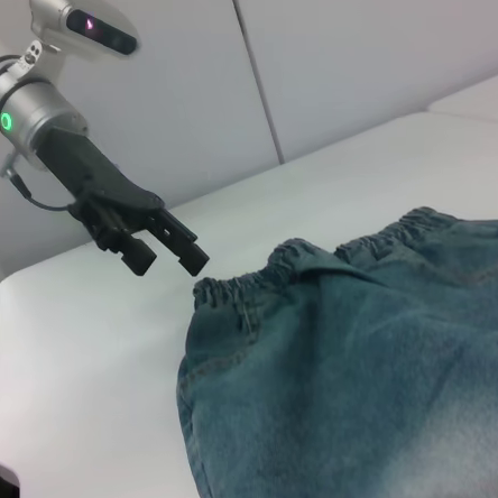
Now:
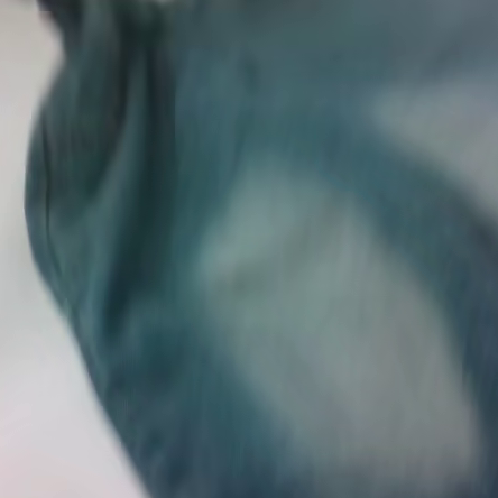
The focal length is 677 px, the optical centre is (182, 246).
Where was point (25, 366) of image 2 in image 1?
out of view
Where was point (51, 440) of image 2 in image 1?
out of view
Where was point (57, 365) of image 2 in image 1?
out of view
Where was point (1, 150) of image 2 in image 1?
[155, 302]
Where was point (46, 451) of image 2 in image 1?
out of view
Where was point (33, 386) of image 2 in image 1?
out of view
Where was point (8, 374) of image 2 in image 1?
out of view
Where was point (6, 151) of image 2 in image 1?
[160, 303]
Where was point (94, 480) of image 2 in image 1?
out of view
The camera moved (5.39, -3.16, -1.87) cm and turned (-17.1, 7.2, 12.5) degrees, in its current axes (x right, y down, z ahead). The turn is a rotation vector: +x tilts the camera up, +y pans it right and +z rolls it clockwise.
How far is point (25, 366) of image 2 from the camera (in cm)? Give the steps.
Match in image 1: out of view, so can't triangulate
Estimated depth: about 41.2 cm
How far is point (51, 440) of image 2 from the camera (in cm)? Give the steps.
Match in image 1: out of view, so can't triangulate
Estimated depth: about 36.3 cm
